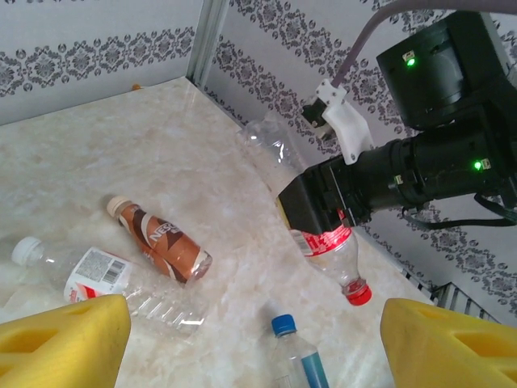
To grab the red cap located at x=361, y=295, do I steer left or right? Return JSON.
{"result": "right"}
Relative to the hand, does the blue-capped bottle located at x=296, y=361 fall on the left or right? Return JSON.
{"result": "right"}
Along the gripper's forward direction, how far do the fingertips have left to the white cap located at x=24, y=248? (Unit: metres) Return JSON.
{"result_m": 0.218}
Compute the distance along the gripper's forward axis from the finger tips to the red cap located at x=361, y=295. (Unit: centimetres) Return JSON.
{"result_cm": 21.2}
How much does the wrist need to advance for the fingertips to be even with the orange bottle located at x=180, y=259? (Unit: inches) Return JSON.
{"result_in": 9.9}
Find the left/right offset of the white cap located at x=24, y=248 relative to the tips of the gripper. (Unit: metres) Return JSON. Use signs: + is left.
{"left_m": 0.257}
